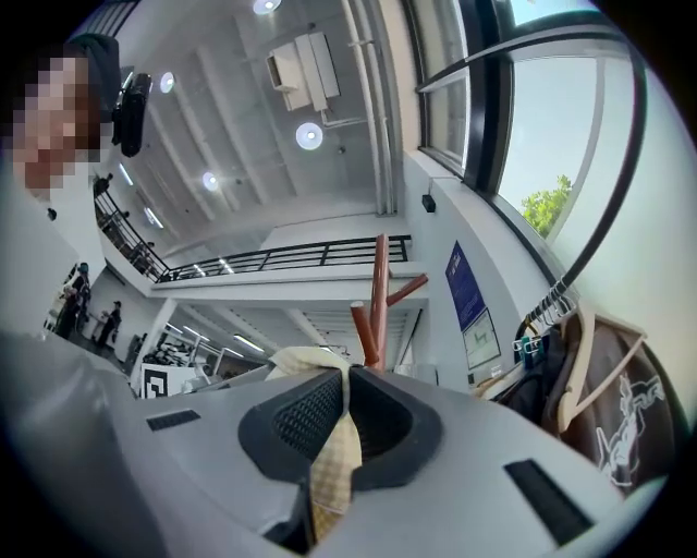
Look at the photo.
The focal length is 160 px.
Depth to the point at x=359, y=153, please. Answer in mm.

3238 millimetres, roughly.

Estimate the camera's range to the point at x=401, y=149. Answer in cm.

237.8 centimetres from the camera.

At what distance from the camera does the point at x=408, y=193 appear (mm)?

About 2382 millimetres.

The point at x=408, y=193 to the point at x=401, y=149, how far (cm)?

Close to 92.3 centimetres.

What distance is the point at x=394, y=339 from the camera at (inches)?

It's roughly 135.1 inches from the lens.

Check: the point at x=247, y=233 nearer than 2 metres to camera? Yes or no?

No.

